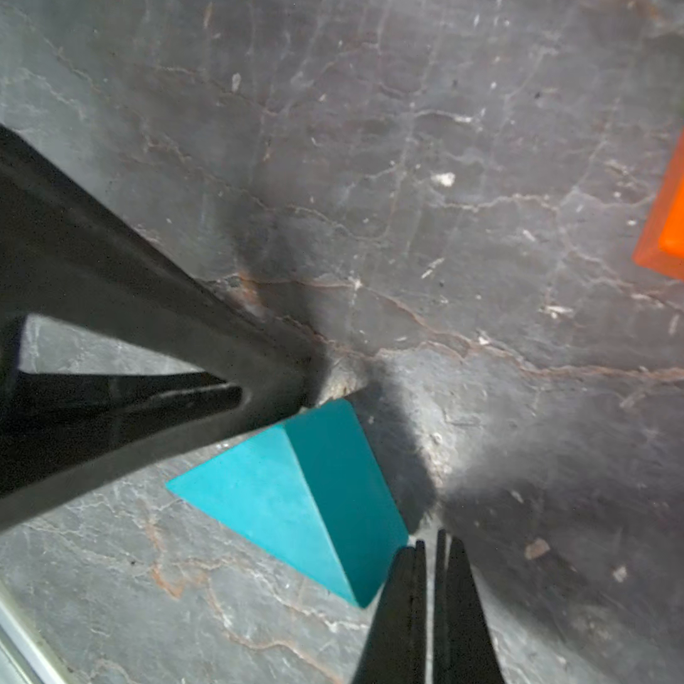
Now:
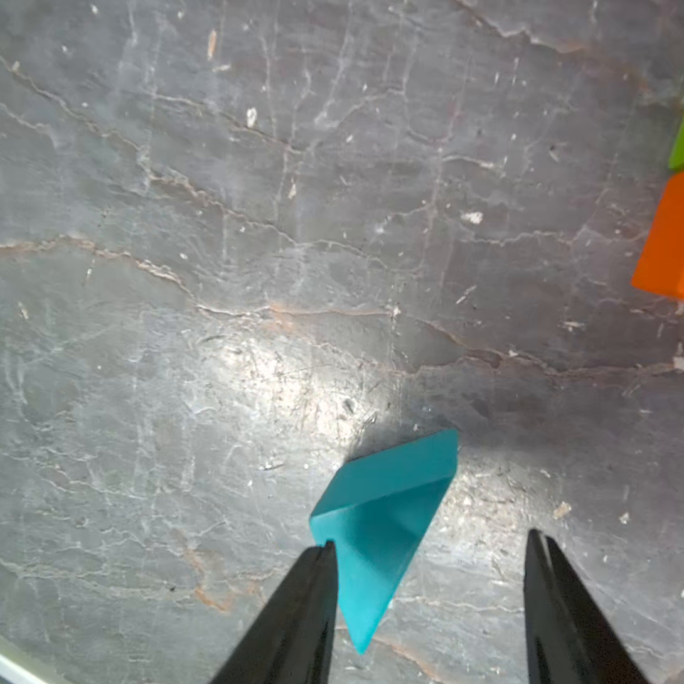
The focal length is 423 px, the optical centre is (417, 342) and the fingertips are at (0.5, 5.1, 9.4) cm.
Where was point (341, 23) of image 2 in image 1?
out of view
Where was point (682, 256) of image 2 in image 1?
[672, 198]
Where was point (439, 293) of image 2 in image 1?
[403, 266]
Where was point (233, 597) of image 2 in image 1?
[184, 584]
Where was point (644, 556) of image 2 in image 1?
[647, 633]
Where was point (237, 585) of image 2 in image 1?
[188, 570]
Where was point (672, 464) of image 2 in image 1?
out of view
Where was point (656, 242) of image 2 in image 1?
[658, 199]
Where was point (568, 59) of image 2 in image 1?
out of view
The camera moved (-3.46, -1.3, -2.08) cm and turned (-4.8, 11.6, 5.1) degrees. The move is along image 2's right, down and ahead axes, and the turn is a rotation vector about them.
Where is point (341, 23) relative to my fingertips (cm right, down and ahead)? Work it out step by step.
Same point in image 1: out of view, so can't triangulate
Depth by eye ≈ 11.9 cm
Right of the camera ≈ -2.2 cm
Down from the camera ≈ -8.4 cm
From the fingertips = (right, down, depth) − fingertips = (-2.2, -8.4, 11.9) − (0.5, 5.1, 9.4) = (-2.7, -13.5, 2.5) cm
Between the fingers? no
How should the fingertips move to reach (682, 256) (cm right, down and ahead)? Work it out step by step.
Same point in image 1: (672, 198)
Lens distortion: small
With the camera's turn undone = (672, 198) rotated by (4.8, -11.6, -5.1) degrees = (559, 155)
Shift in x = 559 − 682 = -123 px
Pixels from centre = 559 − 417 = 142 px
Depth = (focal length × move right − pixels from centre × move ahead) / shift = (423 × (-3.46) − 142 × (-2.08)) / (-123) = (-1463.58 − (-295.36)) / (-123) = -1168.22 / (-123) = 9.5 cm
Right of the camera = (x − centre x) × depth / focal length = (682 − 417) × 9.5 / 423 = 6.0 cm
Down from the camera = (y − centre y) × depth / focal length = (256 − 342) × 9.5 / 423 = -1.9 cm
From the fingertips = (right, down, depth) − fingertips = (6.0, -1.9, 9.5) − (0.5, 5.1, 9.4) = (5.5, -7.0, 0.1) cm
Between the fingers? no
